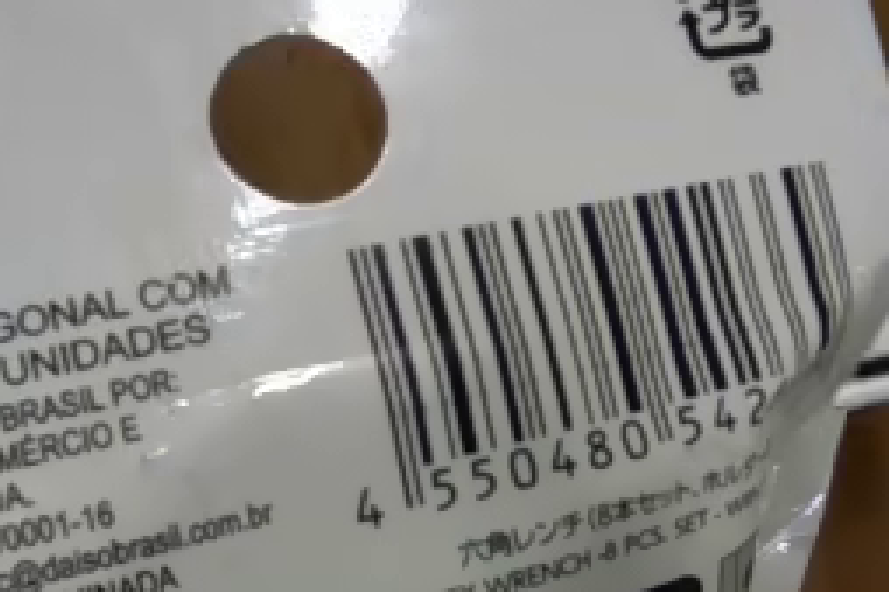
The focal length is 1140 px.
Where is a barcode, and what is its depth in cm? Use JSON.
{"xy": [568, 317], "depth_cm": 6.7}
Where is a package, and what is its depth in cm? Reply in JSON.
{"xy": [187, 506], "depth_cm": 6.1}
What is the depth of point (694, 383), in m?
0.069
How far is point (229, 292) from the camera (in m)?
0.062
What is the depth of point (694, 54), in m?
0.071
